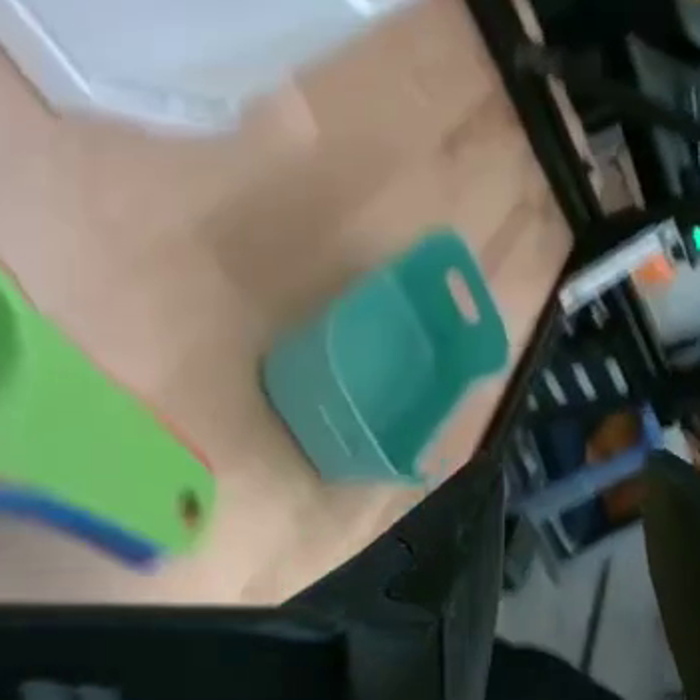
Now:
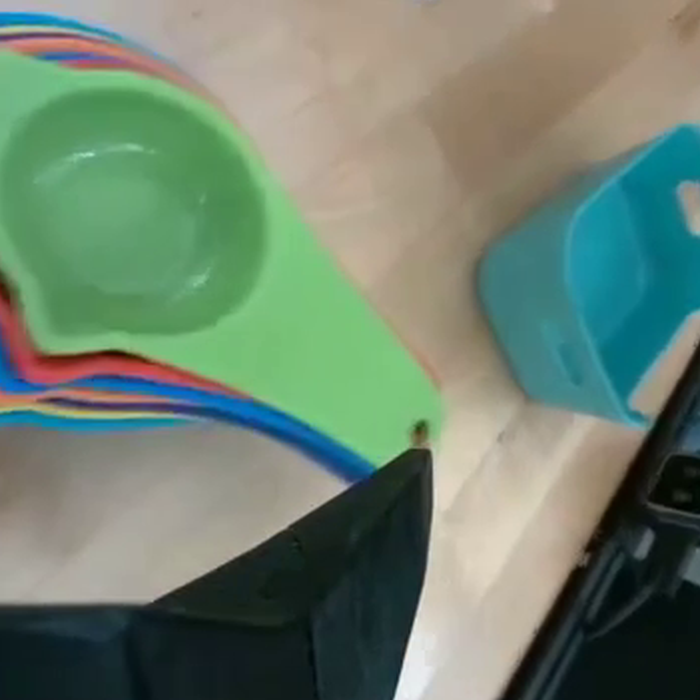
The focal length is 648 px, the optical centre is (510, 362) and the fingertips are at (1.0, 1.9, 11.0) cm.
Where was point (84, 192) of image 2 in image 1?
out of view
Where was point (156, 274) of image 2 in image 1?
out of view
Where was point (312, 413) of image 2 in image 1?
[77, 493]
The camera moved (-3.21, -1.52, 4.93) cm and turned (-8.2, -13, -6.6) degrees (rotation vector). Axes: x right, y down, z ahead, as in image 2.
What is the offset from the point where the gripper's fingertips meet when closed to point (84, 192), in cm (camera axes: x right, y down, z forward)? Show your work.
Match in image 1: out of view, so can't triangulate
Depth ≈ 13.0 cm
Right of the camera ≈ -8.7 cm
Down from the camera ≈ -3.5 cm
Offset = (right, down, depth) - fingertips = (-8.7, -3.5, 13.0) - (1.0, 1.9, 11.0) = (-9.7, -5.4, 2.0) cm
Is that point where the fingertips would close? no
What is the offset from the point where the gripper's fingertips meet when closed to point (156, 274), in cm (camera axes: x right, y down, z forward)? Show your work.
Match in image 1: out of view, so can't triangulate
Depth ≈ 13.9 cm
Right of the camera = (x - centre x) · depth / focal length = (156 - 510) · 13.9 / 648 = -7.6 cm
Down from the camera = (y - centre y) · depth / focal length = (274 - 362) · 13.9 / 648 = -1.9 cm
Offset = (right, down, depth) - fingertips = (-7.6, -1.9, 13.9) - (1.0, 1.9, 11.0) = (-8.6, -3.8, 2.9) cm
Is that point where the fingertips would close? no
